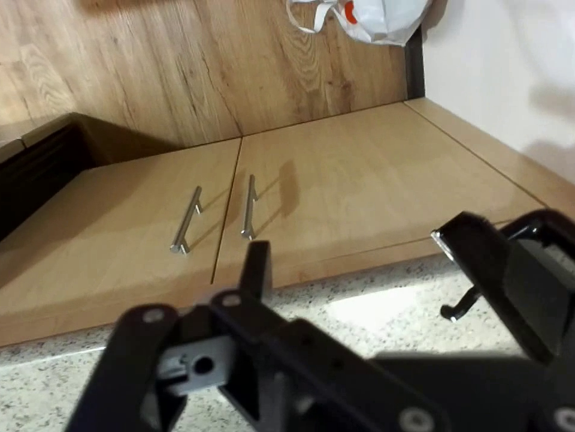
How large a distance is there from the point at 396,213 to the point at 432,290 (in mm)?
192

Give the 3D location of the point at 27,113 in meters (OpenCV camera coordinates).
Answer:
(-0.668, -0.265, 1.171)

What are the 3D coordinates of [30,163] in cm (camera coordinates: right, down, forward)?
(-53.7, -11.0, 95.3)

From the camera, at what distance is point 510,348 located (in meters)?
0.428

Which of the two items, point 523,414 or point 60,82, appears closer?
point 523,414

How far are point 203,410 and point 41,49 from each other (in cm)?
103.3

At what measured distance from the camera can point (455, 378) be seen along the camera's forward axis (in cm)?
8.9

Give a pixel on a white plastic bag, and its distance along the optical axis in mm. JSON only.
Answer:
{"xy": [389, 21], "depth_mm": 759}

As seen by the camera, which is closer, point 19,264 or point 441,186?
point 441,186

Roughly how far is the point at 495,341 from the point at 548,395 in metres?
0.394

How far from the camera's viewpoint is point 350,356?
0.087 metres

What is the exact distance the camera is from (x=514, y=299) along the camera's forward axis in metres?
0.153

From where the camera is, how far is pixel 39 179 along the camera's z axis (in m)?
0.972

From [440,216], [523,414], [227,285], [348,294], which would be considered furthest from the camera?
[440,216]

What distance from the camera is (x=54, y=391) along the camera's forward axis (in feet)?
1.399

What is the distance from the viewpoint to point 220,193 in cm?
77.8

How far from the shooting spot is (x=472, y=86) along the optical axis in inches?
31.39

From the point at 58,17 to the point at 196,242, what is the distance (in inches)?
31.61
